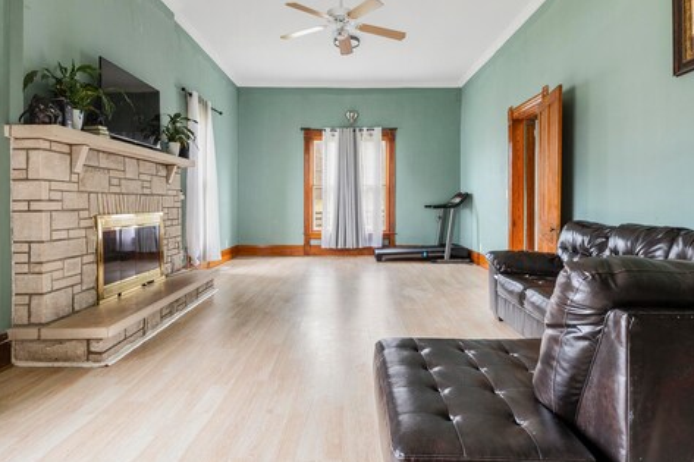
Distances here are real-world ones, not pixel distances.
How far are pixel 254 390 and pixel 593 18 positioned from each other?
3.69 meters

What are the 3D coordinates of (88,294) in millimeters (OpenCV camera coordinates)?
(-1774, 427, 3031)

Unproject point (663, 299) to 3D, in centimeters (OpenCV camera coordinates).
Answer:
(70, 15, 96)

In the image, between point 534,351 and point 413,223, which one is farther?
point 413,223

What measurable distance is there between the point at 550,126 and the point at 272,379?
10.5 feet

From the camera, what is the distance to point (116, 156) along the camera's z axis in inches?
132

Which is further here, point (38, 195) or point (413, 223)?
point (413, 223)

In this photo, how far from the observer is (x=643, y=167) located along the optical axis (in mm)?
2864

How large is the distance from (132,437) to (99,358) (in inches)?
38.8

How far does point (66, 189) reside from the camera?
2755 mm

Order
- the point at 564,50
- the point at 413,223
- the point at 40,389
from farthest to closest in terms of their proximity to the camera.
1. the point at 413,223
2. the point at 564,50
3. the point at 40,389

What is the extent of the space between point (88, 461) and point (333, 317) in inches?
86.7

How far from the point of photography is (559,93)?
3657mm

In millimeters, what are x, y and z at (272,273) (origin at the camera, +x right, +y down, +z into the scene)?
(-1010, 564, 5929)

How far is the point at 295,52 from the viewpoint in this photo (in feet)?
19.4

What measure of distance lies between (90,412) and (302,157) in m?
6.03

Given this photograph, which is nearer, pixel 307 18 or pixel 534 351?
pixel 534 351

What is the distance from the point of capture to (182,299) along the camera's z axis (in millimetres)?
3894

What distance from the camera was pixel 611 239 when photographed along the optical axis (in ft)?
8.98

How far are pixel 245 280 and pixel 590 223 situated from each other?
3779mm

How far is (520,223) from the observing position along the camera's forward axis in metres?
5.21

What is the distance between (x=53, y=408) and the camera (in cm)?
209

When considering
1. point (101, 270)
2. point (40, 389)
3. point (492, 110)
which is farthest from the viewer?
point (492, 110)
